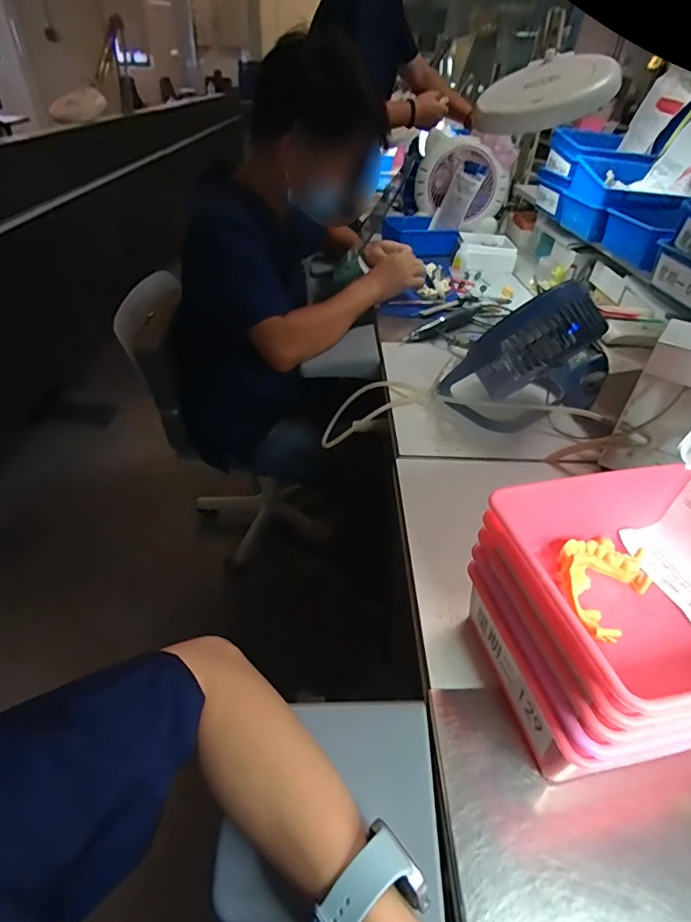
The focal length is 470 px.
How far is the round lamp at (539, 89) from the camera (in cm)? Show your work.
Edge pixels: (474, 127), (619, 64)
Physical span ~ 25.7 cm
Apparent span = sqrt((619 - 474)**2 + (127 - 64)**2) = 158 px
Distance = focal length * physical span / apparent span = 470 * 25.7 / 158 = 76.4 cm
